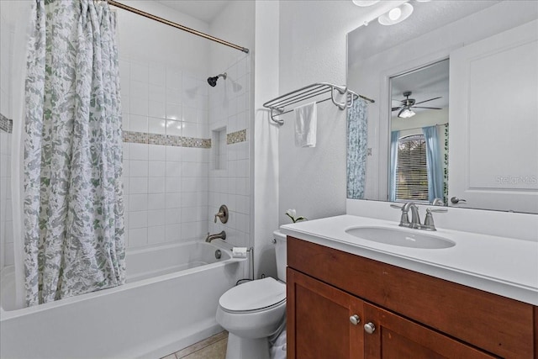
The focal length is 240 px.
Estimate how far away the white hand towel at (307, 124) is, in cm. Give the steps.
Edge pixels: (305, 104), (305, 147)
Physical span ~ 28.0 cm
Span in pixels = 147 - 104 = 43 px
Depth = focal length * physical span / span in pixels = 240 * 28.0 / 43 = 156.3 cm
